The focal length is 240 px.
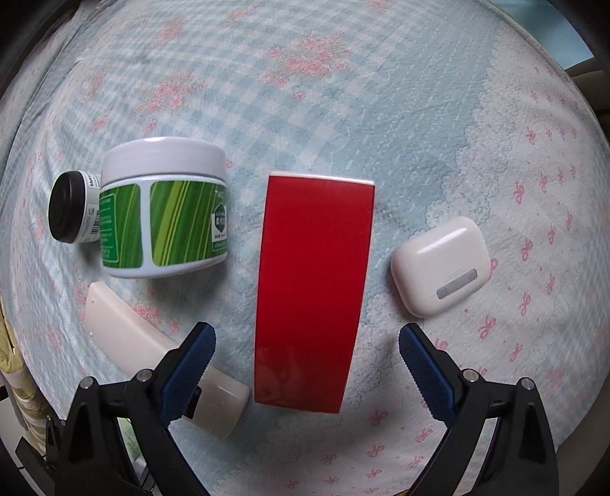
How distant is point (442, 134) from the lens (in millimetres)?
109

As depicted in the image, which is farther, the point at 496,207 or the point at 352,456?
the point at 352,456

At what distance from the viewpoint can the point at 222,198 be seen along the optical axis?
0.102 meters

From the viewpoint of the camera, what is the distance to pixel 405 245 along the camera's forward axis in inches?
4.37

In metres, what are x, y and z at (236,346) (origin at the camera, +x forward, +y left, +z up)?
(0.135, 0.043, -0.054)

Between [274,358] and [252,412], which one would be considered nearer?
[274,358]

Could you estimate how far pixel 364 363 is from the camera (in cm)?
12.8

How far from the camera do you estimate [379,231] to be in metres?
0.121

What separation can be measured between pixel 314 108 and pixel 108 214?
4.68 inches

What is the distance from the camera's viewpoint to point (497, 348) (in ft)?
0.377

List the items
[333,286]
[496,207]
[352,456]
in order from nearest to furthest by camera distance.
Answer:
[333,286] → [496,207] → [352,456]

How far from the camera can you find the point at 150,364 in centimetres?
12.4

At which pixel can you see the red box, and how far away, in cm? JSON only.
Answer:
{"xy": [312, 293], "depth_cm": 8.8}

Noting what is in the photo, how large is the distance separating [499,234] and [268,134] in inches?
6.08

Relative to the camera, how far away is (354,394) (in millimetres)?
130

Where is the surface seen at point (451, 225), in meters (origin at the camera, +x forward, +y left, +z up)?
(0.105, -0.077, 0.018)

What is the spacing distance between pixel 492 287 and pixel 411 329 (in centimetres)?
7.2

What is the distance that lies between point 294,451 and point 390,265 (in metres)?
0.159
